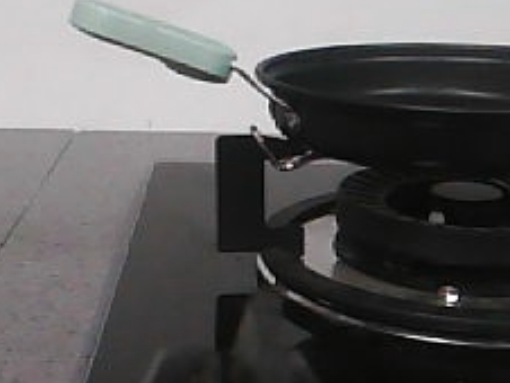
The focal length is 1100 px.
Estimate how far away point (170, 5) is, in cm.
72.0
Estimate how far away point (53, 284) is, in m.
0.471
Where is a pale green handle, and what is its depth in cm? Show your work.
Pixel: (201, 57)
Endpoints: (74, 10), (230, 69)
Size in pixels = √((230 − 74)² + (69 − 10)²) = 167 px
True size ≈ 6.2 cm
Distance = focal length × true size / size in pixels = 1100 × 6.2 / 167 = 40.8 cm
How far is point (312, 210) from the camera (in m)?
0.507
